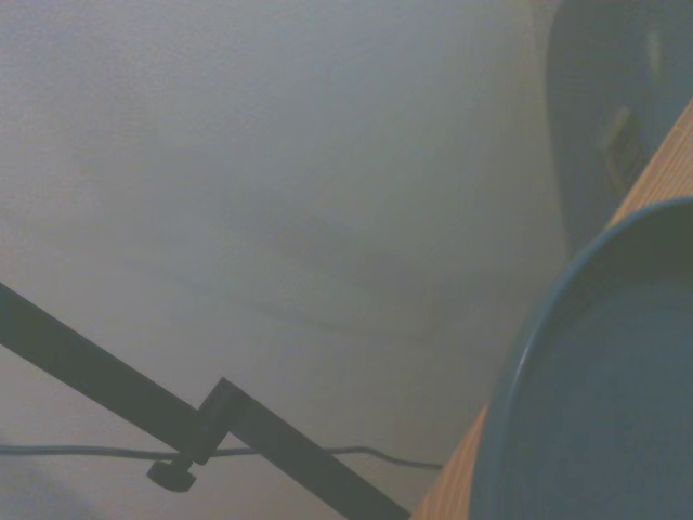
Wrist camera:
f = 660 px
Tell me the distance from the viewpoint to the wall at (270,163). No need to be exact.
About 0.58 m.
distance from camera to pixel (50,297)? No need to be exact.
About 0.51 m.
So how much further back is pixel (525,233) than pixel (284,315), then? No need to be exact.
About 0.19 m.
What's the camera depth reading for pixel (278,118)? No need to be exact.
About 0.58 m.
